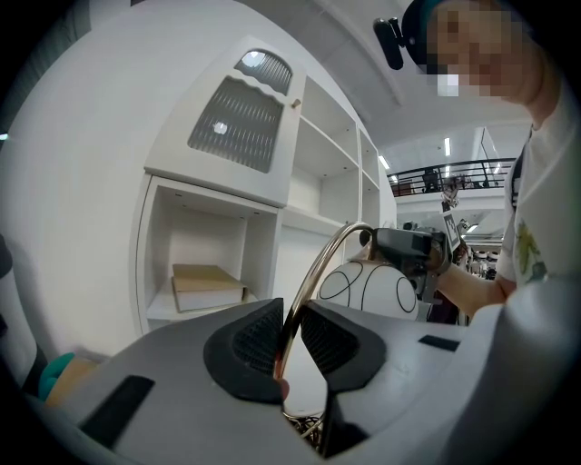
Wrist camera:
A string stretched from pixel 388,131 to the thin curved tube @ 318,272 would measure five hundred eighty-six centimetres.
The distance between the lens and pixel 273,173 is thirty centimetres.
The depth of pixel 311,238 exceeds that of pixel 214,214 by twenty-nine centimetres.
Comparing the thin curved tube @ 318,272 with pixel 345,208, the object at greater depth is pixel 345,208.
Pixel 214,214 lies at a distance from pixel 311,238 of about forty-nine centimetres.
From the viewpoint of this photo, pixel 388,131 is three hundred forty-seven centimetres away.
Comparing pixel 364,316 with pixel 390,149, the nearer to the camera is pixel 364,316.
